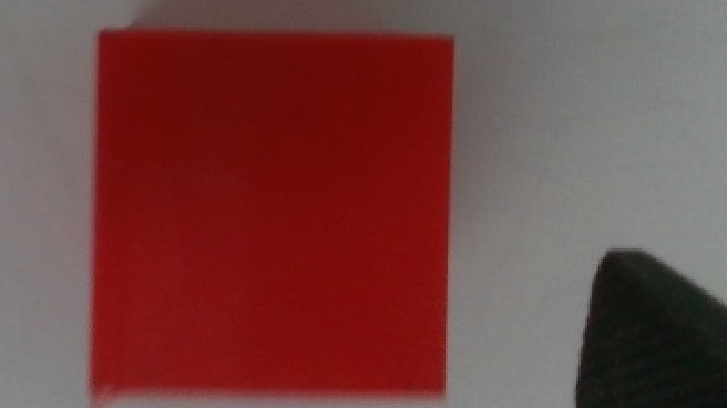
To pick up the red cube, how wide is it across? [centimeters]
Answer: Best guess: 5.4 cm.
What's the range from the camera to the red cube? [centimeters]
Answer: Around 14.4 cm.
